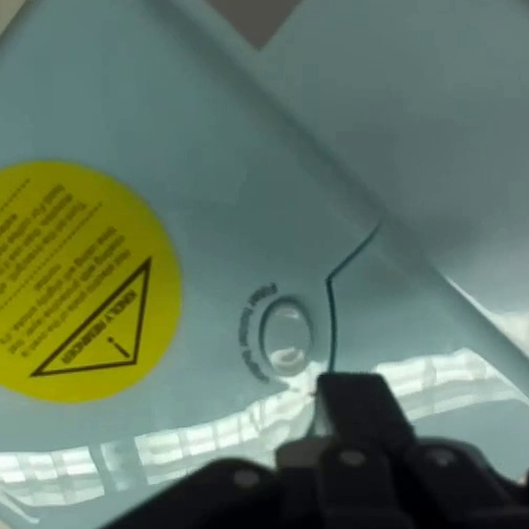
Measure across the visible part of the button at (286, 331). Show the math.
True span ≈ 2.0 cm
Edge pixels: (286, 299), (286, 376)
Apparent span = 376 - 299 = 77 px
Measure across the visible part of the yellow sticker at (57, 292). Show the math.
True span ≈ 6.3 cm
Edge pixels: (57, 163), (57, 401)
Apparent span = 401 - 163 = 238 px
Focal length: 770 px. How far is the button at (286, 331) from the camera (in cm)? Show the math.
Distance = focal length × true span / apparent span = 770 × 2.0 / 77 = 20.0 cm
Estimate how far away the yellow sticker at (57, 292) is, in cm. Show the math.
Distance = focal length × true span / apparent span = 770 × 6.3 / 238 = 20.4 cm
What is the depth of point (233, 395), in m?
0.203
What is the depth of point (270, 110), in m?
0.184
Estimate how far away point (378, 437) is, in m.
0.138
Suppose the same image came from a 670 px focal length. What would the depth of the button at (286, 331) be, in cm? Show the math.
Distance = focal length × true span / apparent span = 670 × 2.0 / 77 = 17.4 cm
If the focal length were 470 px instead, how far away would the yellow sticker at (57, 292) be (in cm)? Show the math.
Distance = focal length × true span / apparent span = 470 × 6.3 / 238 = 12.4 cm
